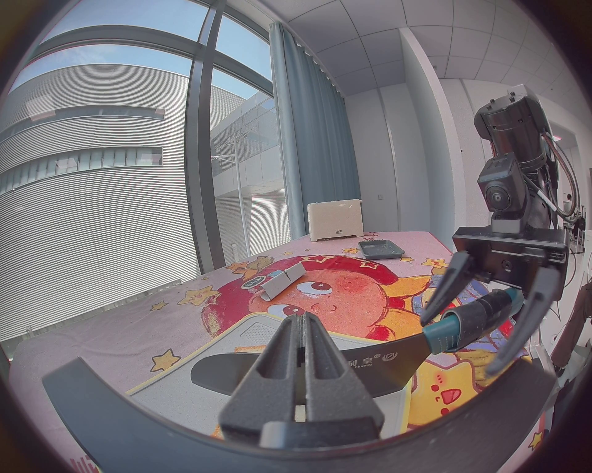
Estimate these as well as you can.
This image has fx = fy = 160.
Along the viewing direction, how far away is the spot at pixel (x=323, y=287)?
276 millimetres

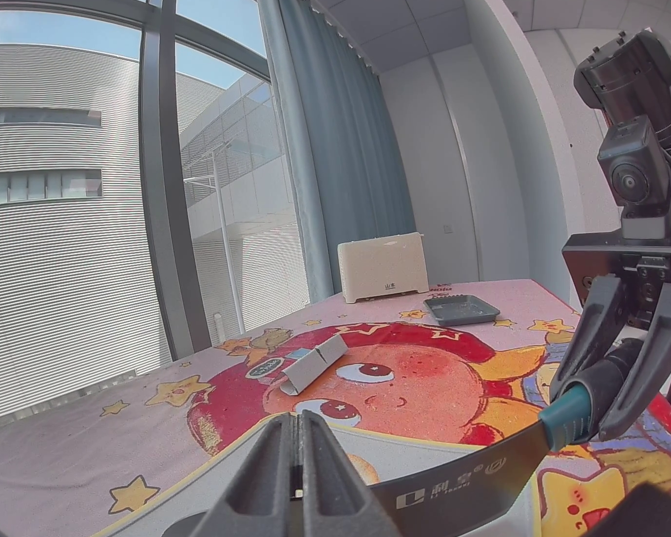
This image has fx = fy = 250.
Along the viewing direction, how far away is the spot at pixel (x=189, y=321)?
615 millimetres

